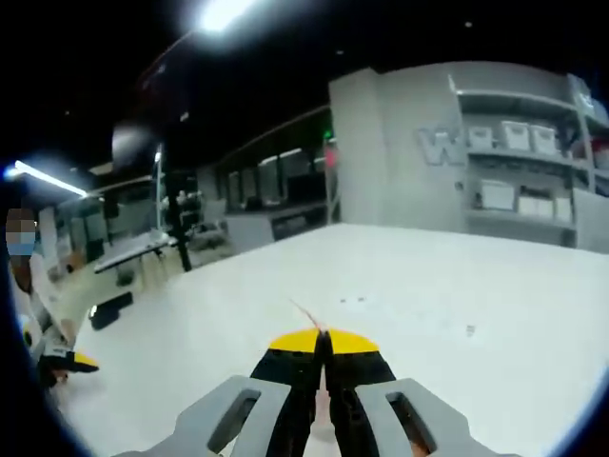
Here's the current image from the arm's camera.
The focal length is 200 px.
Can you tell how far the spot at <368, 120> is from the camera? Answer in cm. The depth is 281.9 cm.
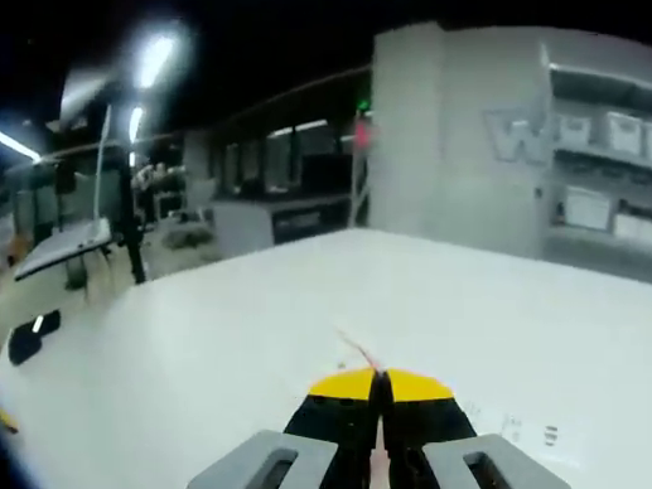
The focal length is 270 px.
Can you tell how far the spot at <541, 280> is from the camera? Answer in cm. The depth is 46.5 cm.
